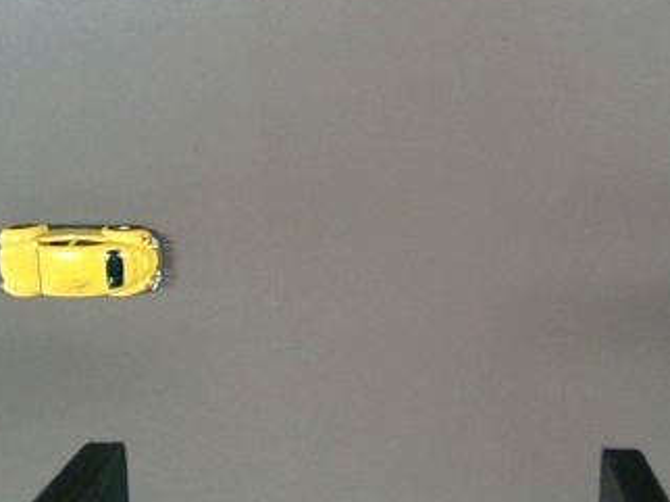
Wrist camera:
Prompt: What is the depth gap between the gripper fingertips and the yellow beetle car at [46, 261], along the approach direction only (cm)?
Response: 34.8 centimeters

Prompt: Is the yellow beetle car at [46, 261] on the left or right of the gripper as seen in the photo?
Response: Left

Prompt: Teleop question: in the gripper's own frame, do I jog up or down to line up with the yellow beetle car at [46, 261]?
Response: Down

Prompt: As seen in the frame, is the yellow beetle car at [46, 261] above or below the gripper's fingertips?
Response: Above

